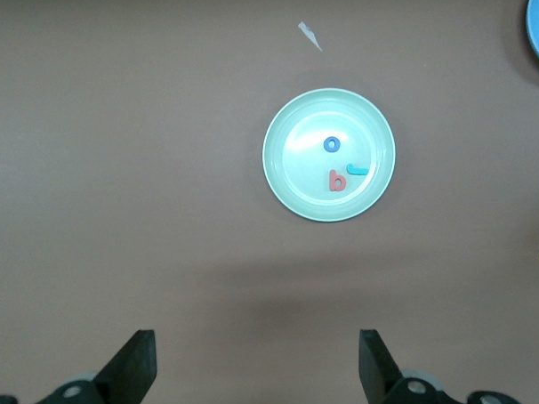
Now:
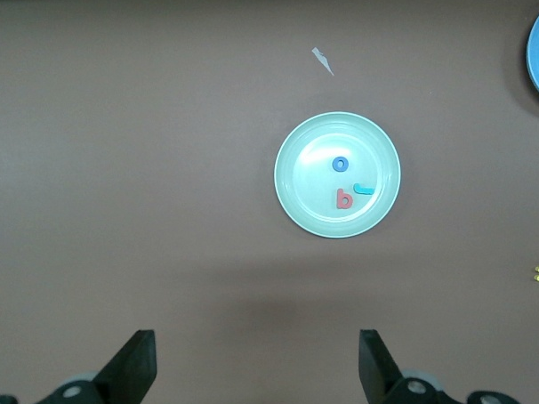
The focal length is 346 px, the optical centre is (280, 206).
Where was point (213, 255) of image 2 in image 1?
[202, 244]
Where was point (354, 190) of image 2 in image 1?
[347, 171]
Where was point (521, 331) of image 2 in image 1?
[527, 313]
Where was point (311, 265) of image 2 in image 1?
[305, 251]
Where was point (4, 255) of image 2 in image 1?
out of view
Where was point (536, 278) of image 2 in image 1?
out of view
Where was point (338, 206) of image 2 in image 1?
[331, 189]
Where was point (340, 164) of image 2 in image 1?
[331, 144]
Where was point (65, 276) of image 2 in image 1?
[51, 271]
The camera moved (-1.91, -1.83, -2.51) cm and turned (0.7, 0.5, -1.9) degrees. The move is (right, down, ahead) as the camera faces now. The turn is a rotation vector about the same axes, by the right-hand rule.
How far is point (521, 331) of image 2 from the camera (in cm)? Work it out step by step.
Same point in image 1: (527, 313)
Lens distortion: small
Without the rotation = (527, 313) rotated by (-0.7, -0.5, 1.9) degrees = (520, 325)
Shift in y = 325 − 331 = -6 px, too small to triangulate
Depth ≈ 56.8 cm
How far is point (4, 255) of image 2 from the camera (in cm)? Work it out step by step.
Same point in image 1: out of view, so can't triangulate
Depth ≈ 59.0 cm
